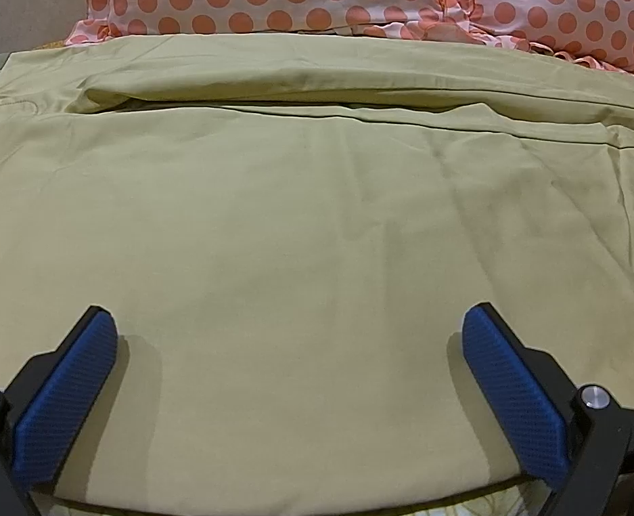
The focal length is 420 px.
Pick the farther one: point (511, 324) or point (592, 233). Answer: point (592, 233)
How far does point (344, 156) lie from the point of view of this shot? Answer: roughly 19.3 centimetres
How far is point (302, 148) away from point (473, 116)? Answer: roughly 11.2 centimetres
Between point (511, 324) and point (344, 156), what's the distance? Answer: roughly 11.2 centimetres
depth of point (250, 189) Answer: roughly 17.1 centimetres
